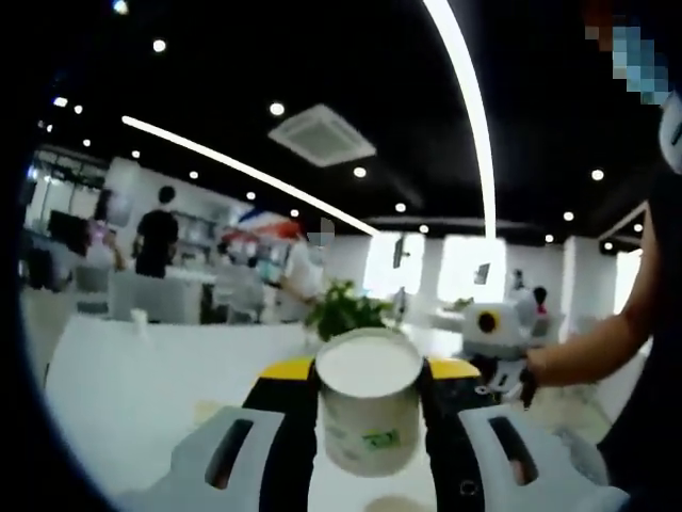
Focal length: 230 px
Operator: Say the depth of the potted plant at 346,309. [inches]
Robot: Roughly 31.3 in.
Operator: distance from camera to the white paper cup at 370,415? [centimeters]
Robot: 8.4 cm from the camera.
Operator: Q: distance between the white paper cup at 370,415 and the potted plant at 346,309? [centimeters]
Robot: They're about 72.1 cm apart.
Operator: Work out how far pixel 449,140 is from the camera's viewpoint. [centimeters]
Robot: Looks like 228.5 cm.
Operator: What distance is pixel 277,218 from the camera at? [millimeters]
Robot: It's roughly 5888 mm from the lens.
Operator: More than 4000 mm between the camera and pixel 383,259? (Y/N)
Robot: Y
